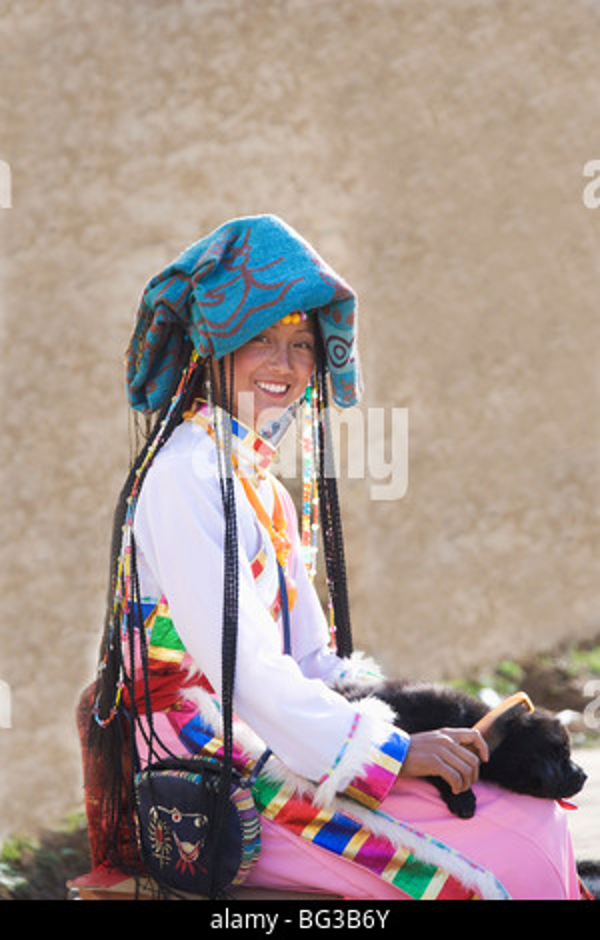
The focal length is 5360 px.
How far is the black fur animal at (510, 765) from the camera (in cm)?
719.2
